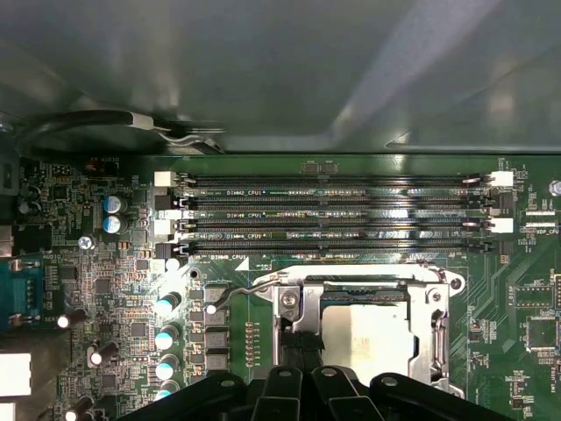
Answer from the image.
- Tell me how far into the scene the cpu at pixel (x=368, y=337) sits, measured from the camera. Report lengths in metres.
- Approximately 0.161 metres
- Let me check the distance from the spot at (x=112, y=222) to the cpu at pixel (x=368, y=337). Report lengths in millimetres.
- Approximately 128 millimetres
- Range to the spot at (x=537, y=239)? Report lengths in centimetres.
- Approximately 17.2 centimetres
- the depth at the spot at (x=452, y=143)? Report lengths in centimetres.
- Approximately 15.4 centimetres
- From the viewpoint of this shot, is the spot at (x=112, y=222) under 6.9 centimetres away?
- No
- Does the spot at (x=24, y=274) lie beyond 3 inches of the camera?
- Yes
